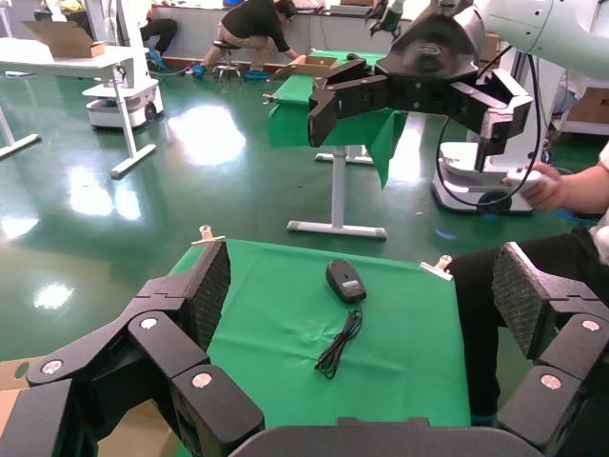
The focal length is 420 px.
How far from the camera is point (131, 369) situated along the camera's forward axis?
10.2 cm

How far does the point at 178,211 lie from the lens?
213.8 cm

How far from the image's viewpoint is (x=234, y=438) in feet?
0.240

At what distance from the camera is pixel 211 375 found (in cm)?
8.8

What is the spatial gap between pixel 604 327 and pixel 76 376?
0.124 metres

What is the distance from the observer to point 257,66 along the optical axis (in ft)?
14.194

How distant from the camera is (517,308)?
130mm

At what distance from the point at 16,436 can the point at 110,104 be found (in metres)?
3.507

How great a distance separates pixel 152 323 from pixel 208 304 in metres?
0.030

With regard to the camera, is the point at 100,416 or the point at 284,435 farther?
the point at 100,416

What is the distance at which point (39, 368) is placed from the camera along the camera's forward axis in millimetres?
94

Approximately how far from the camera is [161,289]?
0.414 ft

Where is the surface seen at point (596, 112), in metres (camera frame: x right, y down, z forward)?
(2.103, -0.835, 2.815)

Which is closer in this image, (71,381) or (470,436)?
(470,436)

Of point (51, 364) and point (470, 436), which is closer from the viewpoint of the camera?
point (470, 436)

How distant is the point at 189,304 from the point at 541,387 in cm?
9.1

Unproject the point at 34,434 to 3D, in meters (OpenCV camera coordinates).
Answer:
(-0.048, 0.037, 0.077)
